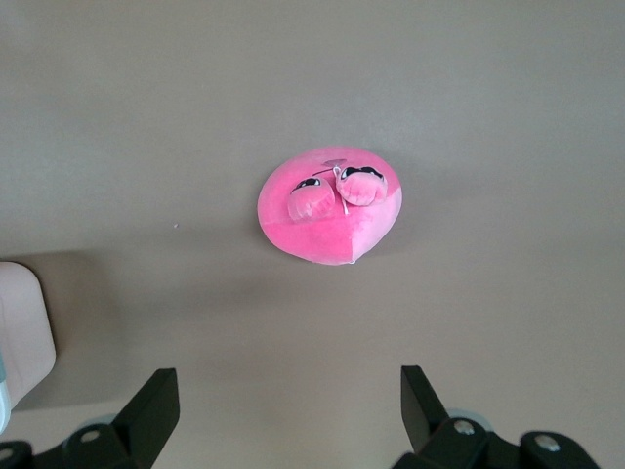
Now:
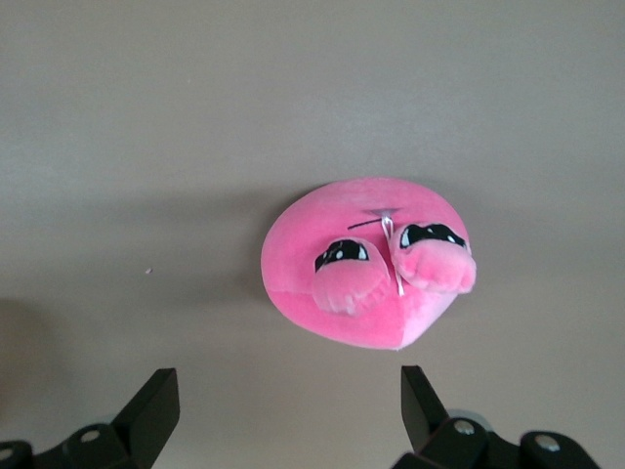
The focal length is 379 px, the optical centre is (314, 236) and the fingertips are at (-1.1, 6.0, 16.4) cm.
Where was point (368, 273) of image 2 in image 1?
[319, 191]
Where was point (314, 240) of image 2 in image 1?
[290, 184]
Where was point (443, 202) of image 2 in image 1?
[380, 160]
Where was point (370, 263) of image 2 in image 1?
[321, 186]
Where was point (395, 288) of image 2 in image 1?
[342, 209]
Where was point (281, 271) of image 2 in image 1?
[270, 208]
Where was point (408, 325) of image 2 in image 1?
[354, 236]
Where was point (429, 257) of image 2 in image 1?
[356, 181]
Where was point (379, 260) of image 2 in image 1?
[327, 186]
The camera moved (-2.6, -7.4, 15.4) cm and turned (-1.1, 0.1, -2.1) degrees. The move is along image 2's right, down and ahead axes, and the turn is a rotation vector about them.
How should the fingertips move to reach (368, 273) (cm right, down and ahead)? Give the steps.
Match in image 1: (319, 191)
Lens distortion: small
With the camera's turn undone = (319, 191) rotated by (1.1, -0.1, 2.1) degrees = (320, 184)
Disparity in y = 184 − 273 = -89 px
Pixels from centre = 184 − 236 = -52 px
Depth = (focal length × move down − pixels from centre × move ahead) / disparity = (379 × (-7.4) − (-52) × 15.4) / (-89) = (-2804.6 − (-800.8)) / (-89) = -2003.8 / (-89) = 22.5 cm
Right of the camera = (x − centre x) × depth / focal length = (368 − 314) × 22.5 / 379 = 3.2 cm
Down from the camera = (y − centre y) × depth / focal length = (273 − 236) × 22.5 / 379 = 2.2 cm
Offset = (right, down, depth) − fingertips = (3.2, 2.2, 22.5) − (-1.1, 6.0, 16.4) = (4.3, -3.8, 6.1) cm
Would closing now pinch that exact spot? no
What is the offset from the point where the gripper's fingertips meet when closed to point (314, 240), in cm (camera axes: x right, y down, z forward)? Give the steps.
Match in image 1: (290, 184)
Lens distortion: small
With the camera's turn undone = (290, 184) rotated by (1.1, -0.1, 2.1) degrees = (291, 176)
Disparity in y = 176 − 240 = -64 px
Pixels from centre = 176 − 236 = -60 px
Depth = (focal length × move down − pixels from centre × move ahead) / disparity = (379 × (-7.4) − (-60) × 15.4) / (-64) = (-2804.6 − (-924)) / (-64) = -1880.6 / (-64) = 29.4 cm
Right of the camera = (x − centre x) × depth / focal length = (314 − 314) × 29.4 / 379 = 0.0 cm
Down from the camera = (y − centre y) × depth / focal length = (240 − 236) × 29.4 / 379 = 0.3 cm
Offset = (right, down, depth) − fingertips = (0.0, 0.3, 29.4) − (-1.1, 6.0, 16.4) = (1.1, -5.7, 13.0) cm
Would closing now pinch that exact spot? no
